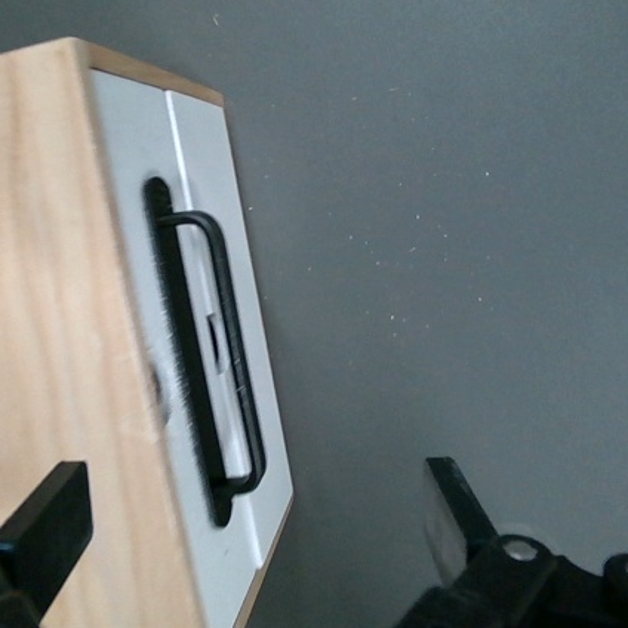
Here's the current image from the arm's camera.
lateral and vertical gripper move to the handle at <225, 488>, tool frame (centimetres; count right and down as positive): -3.1, 7.5
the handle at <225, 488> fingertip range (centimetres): 18.6
